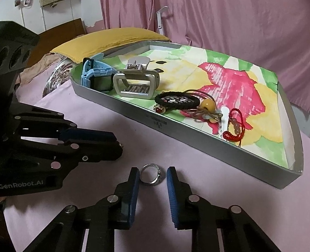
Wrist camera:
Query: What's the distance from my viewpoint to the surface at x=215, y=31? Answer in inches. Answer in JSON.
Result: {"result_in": 36.1}
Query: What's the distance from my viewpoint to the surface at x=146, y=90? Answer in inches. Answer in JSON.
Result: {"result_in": 7.9}
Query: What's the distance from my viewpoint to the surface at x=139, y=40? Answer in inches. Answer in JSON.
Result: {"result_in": 25.1}
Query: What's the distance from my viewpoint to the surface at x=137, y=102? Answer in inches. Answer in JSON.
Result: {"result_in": 7.7}
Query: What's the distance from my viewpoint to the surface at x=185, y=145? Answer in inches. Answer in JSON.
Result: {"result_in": 5.7}
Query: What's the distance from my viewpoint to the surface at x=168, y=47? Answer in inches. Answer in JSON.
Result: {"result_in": 12.9}
